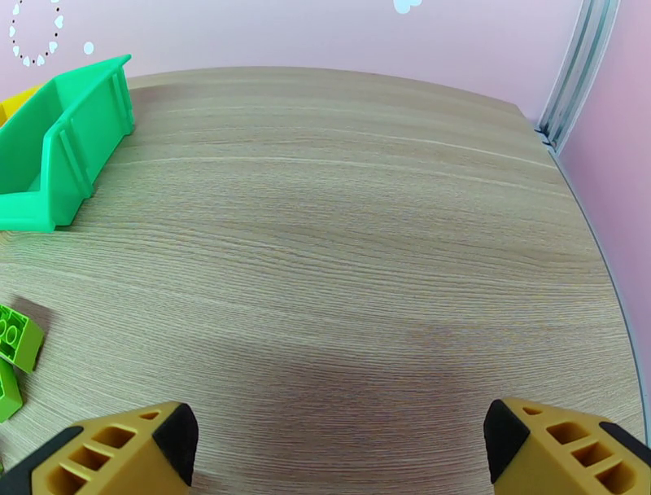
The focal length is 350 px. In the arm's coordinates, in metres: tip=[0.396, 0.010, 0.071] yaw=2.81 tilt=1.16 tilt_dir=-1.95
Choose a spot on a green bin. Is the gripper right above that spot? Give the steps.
Green bin: pixel (57, 155)
Spot straight below the gripper: (328, 450)
Gap right in the image ≈ -0.196 m
Gap up in the image ≈ 0.141 m
Image right, in the arm's axes = (cos(yaw), sin(yaw)) = (cos(2.81), sin(2.81)) = (-0.946, 0.326)
Image up, in the arm's axes = (-sin(yaw), cos(yaw)) = (-0.326, -0.946)
Move = gap right × image right + gap up × image up = -0.196 × (-0.946, 0.326) + 0.141 × (-0.326, -0.946) = (0.139, -0.197) m
Target = tip + move = (0.396, 0.010) + (0.139, -0.197) = (0.535, -0.187) m
Distance to move = √(0.139² + (-0.197)²) = 0.241 m
Lined up (within 0.02 m)? 0.241 ≥ 0.02, so no
